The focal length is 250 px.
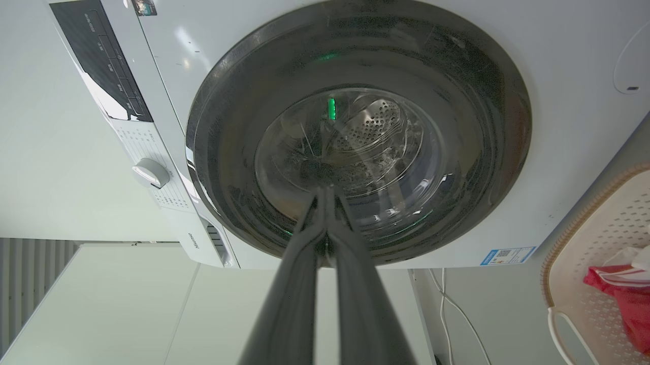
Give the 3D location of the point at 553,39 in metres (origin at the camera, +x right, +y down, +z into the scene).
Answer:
(0.279, -0.170, 0.290)

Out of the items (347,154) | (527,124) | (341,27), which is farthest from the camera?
(347,154)

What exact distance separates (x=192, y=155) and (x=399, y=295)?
1312mm

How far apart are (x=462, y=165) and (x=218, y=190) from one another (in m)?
0.374

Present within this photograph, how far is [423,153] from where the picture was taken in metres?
0.408

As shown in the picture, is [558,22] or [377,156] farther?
[377,156]

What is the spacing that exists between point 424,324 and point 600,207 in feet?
3.722

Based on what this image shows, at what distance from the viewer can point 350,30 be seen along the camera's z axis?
24.9cm

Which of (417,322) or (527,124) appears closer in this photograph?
(527,124)

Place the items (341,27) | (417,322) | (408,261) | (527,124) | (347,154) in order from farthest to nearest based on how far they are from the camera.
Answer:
(417,322), (408,261), (347,154), (527,124), (341,27)

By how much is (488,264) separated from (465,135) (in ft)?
1.379

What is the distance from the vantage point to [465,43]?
25.4 cm

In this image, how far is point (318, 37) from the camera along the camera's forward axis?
0.839 feet

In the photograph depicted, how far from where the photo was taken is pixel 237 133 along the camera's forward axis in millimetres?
339

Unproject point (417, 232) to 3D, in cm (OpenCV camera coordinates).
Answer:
(17.8, 10.0, 47.4)

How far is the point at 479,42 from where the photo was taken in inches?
10.47

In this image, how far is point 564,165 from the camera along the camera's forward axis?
41.2 cm

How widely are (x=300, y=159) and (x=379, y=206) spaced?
0.191 m

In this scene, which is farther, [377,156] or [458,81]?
[377,156]

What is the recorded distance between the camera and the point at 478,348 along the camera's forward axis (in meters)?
0.864

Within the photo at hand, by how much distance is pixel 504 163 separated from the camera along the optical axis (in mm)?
354

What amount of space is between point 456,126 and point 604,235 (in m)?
0.304

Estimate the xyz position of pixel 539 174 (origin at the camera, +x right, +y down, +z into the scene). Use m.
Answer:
(0.371, -0.009, 0.422)
